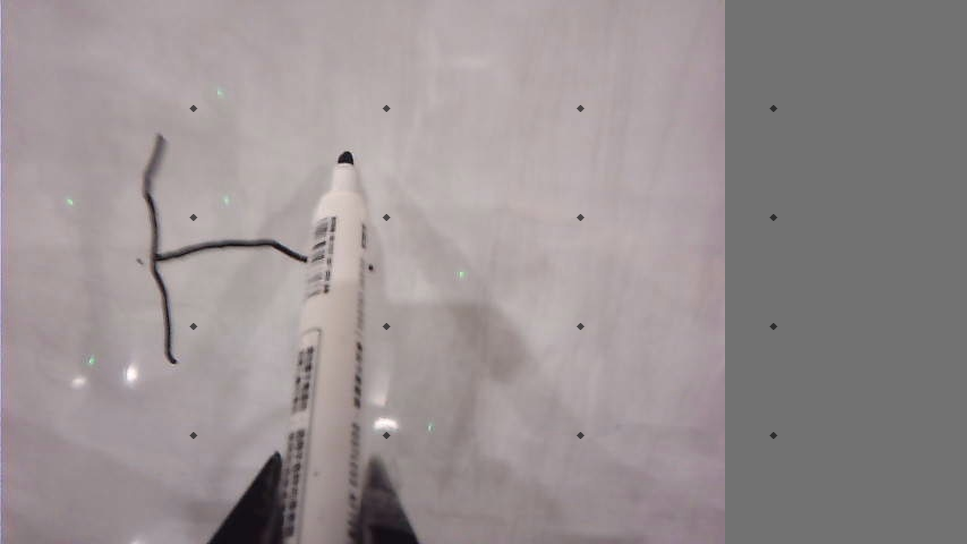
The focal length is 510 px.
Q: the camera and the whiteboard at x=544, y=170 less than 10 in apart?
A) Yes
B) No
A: A) Yes
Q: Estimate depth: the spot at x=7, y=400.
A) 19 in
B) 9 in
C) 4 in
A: B) 9 in
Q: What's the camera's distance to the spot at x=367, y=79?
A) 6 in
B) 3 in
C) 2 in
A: A) 6 in
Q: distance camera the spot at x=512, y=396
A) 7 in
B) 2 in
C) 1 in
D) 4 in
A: A) 7 in
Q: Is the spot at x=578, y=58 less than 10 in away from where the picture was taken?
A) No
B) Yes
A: B) Yes
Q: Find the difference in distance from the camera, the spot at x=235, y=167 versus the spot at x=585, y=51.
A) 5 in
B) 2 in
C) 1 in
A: C) 1 in
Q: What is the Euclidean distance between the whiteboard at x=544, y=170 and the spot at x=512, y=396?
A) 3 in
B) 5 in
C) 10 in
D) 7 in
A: A) 3 in
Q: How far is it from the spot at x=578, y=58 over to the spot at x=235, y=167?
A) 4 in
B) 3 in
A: A) 4 in
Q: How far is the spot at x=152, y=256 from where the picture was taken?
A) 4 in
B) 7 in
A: B) 7 in
